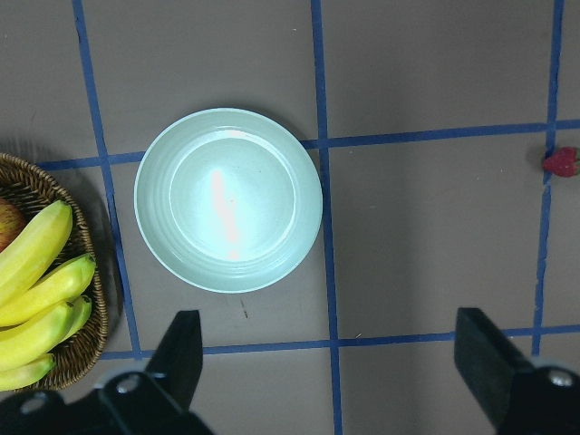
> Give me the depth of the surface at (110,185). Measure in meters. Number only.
0.462
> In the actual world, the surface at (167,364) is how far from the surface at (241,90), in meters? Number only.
0.369
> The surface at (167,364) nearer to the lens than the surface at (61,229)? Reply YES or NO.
YES
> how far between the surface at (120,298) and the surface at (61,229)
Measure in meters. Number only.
0.118
